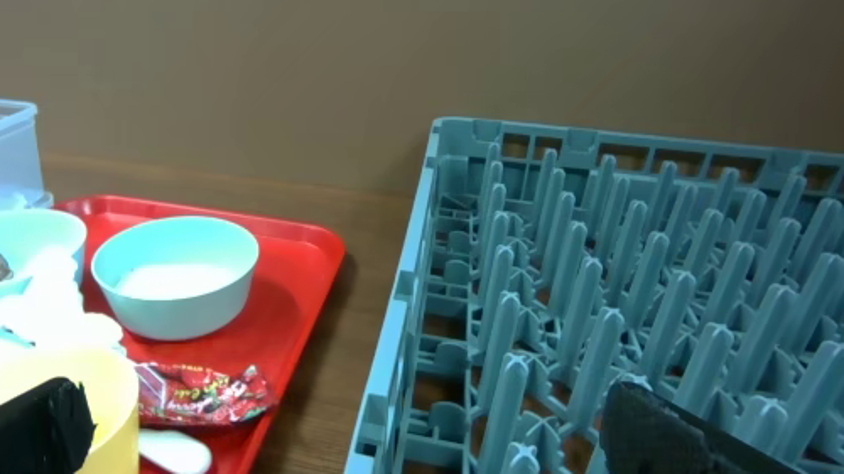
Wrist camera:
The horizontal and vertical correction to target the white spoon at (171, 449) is 9.2cm to the left and 16.8cm down.
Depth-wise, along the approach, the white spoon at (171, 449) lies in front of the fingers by 13.8cm.
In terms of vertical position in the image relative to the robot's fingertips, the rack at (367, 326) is further up.
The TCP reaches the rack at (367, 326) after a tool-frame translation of 1.7cm to the right, 18.4cm down and 26.9cm forward.
